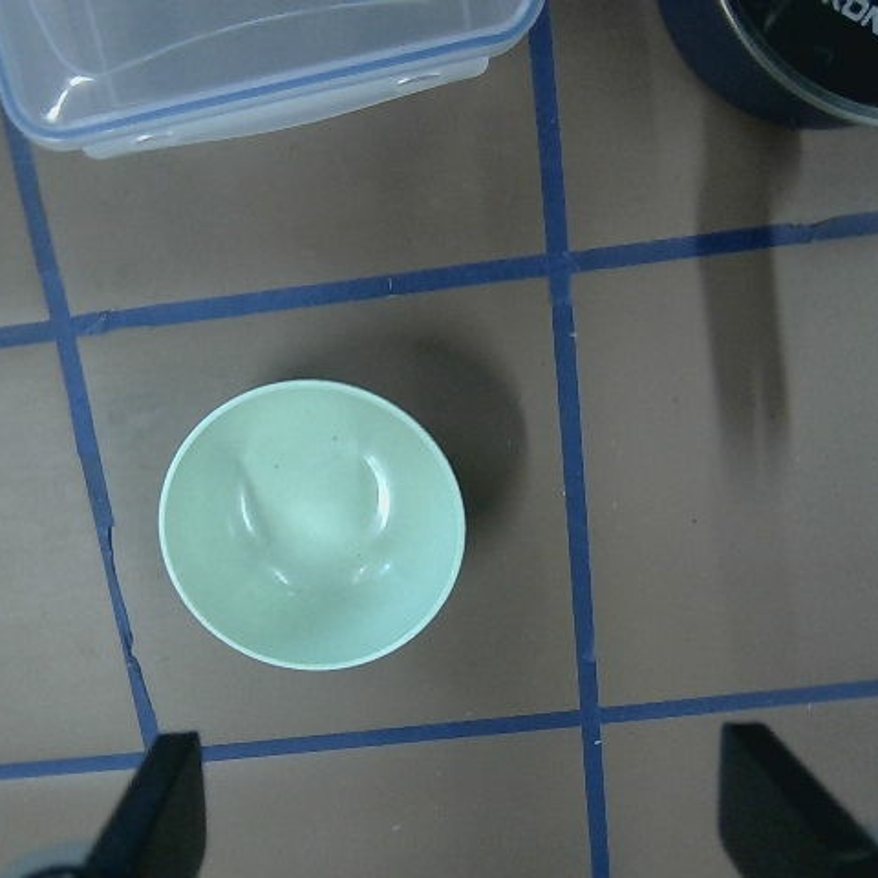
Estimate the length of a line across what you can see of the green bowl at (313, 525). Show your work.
Real size ≈ 13.4 cm
Opposite edges: (160, 524), (463, 524)
Size in pixels = 463 - 160 = 303 px
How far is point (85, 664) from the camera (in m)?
0.46
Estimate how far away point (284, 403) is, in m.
0.40
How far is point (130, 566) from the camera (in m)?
0.44
